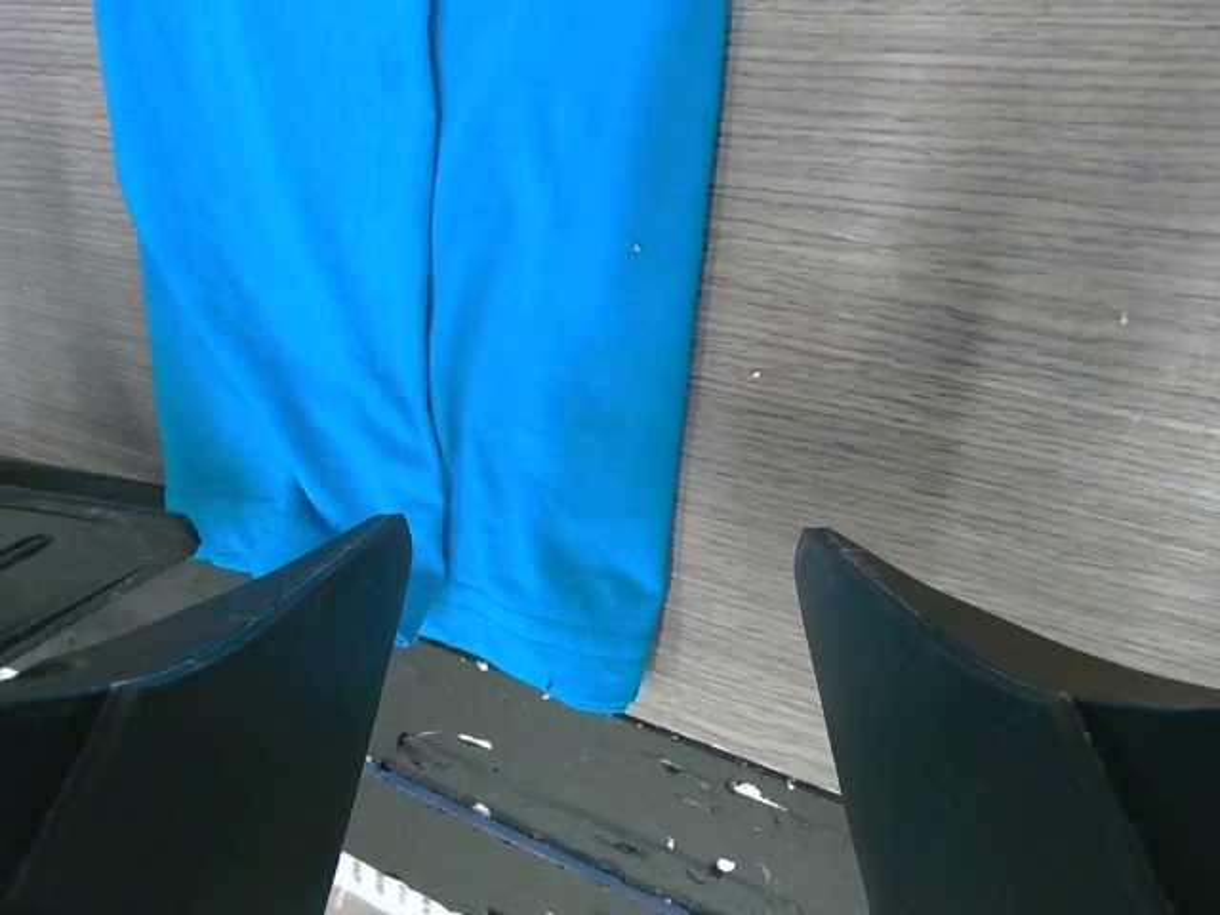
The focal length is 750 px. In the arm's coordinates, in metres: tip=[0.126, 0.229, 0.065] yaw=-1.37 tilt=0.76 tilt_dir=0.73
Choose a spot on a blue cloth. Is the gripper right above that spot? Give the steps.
Blue cloth: at (422, 218)
Spot straight below the gripper: (689, 482)
Offset right in the image ≈ -0.077 m
Offset up in the image ≈ 0.068 m
Image right, in the arm's axes = (cos(yaw), sin(yaw)) = (cos(-1.37), sin(-1.37)) = (0.199, -0.980)
Image up, in the arm's axes = (-sin(yaw), cos(yaw)) = (0.980, 0.199)
Move = offset right × image right + offset up × image up = -0.077 × (0.199, -0.980) + 0.068 × (0.980, 0.199) = (0.051, 0.089) m
New position = tip + move = (0.126, 0.229) + (0.051, 0.089) = (0.177, 0.318) m
Length of the move = √(0.051² + 0.089²) = 0.103 m
Lined up (within 0.02 m)? 0.103 ≥ 0.02, so no
